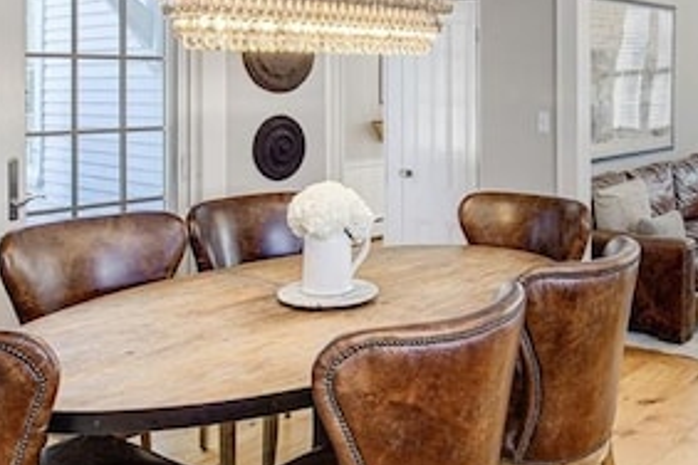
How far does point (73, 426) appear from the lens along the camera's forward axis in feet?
5.80

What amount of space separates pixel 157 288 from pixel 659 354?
2718 mm

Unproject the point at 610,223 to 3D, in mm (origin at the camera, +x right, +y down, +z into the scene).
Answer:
(1424, -50, 4683)

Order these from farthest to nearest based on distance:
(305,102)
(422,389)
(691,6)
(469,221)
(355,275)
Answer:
(691,6) > (305,102) > (469,221) > (355,275) > (422,389)

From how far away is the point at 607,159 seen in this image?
590 cm

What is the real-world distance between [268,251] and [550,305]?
4.87ft

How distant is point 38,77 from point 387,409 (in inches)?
96.4

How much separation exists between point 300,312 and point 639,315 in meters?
2.73

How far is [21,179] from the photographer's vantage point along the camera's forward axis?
3.50 metres

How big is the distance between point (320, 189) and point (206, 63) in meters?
1.74

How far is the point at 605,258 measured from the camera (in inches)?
86.7

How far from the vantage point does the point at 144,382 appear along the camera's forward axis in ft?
6.31

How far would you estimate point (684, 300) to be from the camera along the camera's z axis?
172 inches

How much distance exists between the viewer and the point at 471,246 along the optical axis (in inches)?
132

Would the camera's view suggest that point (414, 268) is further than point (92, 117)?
No

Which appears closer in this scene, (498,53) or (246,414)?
(246,414)

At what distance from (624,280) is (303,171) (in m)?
2.53

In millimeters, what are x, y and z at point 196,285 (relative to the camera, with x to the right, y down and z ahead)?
(-455, 152, 2748)

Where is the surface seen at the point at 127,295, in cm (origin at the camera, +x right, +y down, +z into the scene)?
(-64, 17, 265)

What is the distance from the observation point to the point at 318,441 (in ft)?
8.62

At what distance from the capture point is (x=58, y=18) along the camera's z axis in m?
3.54

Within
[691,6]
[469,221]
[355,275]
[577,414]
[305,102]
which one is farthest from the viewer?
[691,6]
